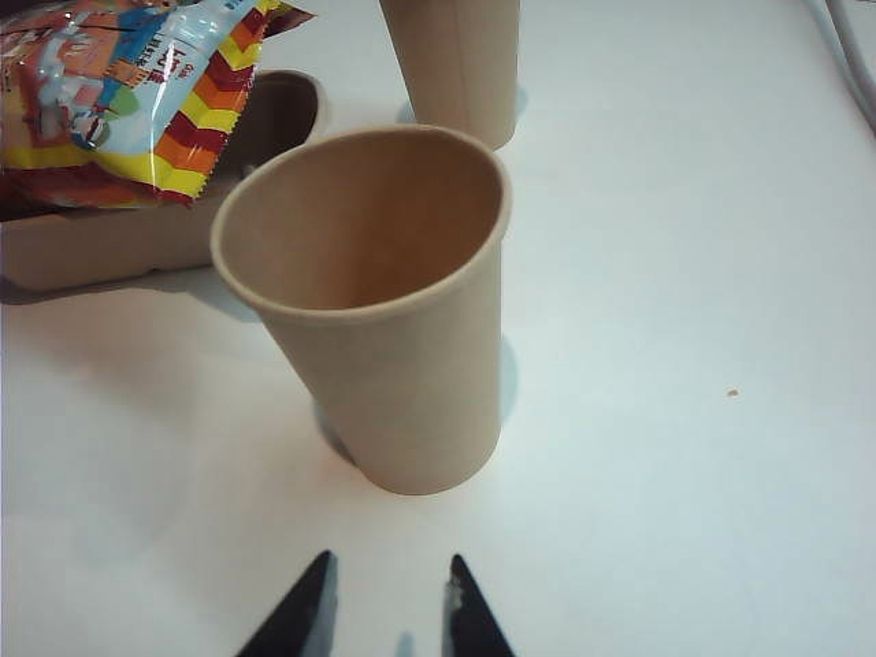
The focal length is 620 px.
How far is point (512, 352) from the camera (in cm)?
23.5
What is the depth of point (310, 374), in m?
0.153
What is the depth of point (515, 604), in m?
0.171
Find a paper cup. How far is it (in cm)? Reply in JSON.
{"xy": [360, 240], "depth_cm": 19.5}
